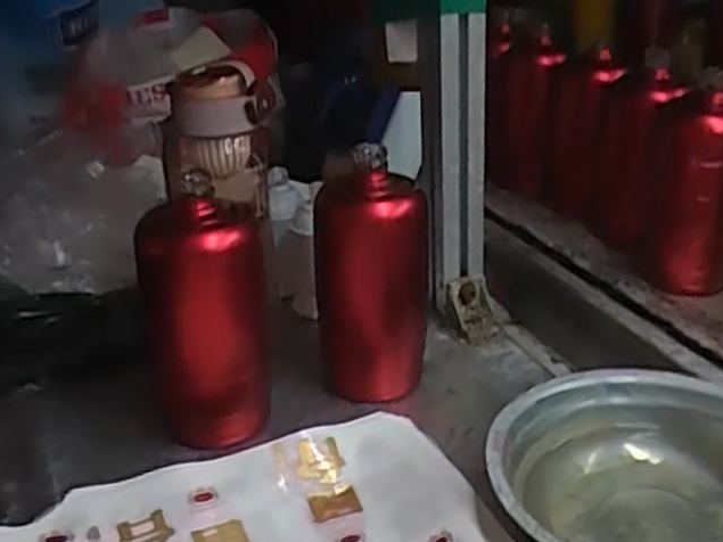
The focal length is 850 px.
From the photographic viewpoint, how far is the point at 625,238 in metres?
0.807

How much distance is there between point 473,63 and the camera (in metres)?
0.675

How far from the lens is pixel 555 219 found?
90.2 centimetres

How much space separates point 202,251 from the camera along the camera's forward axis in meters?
0.558

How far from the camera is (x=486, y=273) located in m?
0.793

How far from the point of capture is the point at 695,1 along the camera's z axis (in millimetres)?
1642

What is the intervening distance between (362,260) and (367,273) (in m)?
0.011

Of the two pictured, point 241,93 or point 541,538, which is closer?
point 541,538

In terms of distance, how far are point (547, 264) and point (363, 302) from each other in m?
0.205

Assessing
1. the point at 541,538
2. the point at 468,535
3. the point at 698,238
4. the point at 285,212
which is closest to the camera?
the point at 541,538

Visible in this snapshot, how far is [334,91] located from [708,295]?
1.732 ft

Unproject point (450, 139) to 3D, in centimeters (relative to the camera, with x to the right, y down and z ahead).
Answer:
(7.4, -11.0, 70.5)

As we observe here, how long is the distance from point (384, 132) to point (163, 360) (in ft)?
1.208

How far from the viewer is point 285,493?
20.97 inches

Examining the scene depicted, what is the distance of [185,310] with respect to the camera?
0.631 metres

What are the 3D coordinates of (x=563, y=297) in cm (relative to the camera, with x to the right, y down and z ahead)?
(18.1, 2.4, 75.7)

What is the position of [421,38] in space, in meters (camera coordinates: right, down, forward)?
(0.049, -0.189, 0.687)

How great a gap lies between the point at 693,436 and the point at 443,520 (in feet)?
0.573

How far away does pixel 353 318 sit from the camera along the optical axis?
2.156 feet

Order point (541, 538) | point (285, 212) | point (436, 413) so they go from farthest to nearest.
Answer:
1. point (285, 212)
2. point (436, 413)
3. point (541, 538)

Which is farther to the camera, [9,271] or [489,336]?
[9,271]

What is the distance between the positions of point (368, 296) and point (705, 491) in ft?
0.886

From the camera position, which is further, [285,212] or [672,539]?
[285,212]
